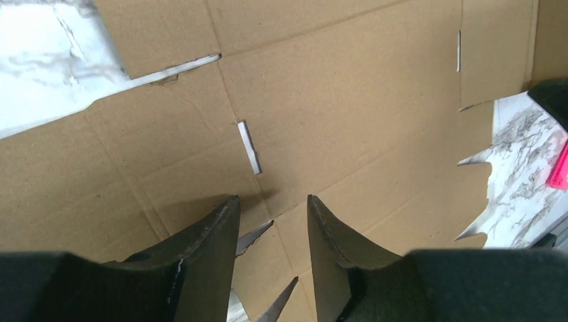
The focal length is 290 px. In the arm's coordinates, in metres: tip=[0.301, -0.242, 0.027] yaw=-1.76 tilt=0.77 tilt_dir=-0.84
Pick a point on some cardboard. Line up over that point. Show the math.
Cardboard: at (345, 88)
Going straight down, the gripper lands at: (261, 193)
Error right in the picture: about 0.055 m
Error up in the picture: about 0.054 m
Picture right, in the arm's axes = (cos(yaw), sin(yaw)) = (cos(-1.76), sin(-1.76)) = (-0.188, -0.982)
Picture up, in the arm's axes = (-sin(yaw), cos(yaw)) = (0.982, -0.188)
Move = error right * picture right + error up * picture up = 0.055 * (-0.188, -0.982) + 0.054 * (0.982, -0.188) = (0.043, -0.064) m
New position = tip + move = (0.301, -0.242) + (0.043, -0.064) = (0.344, -0.306) m
Length of the move = sqrt(0.043^2 + (-0.064)^2) = 0.077 m
Lined up before moving (within 0.02 m)? 0.077 >= 0.02, so no
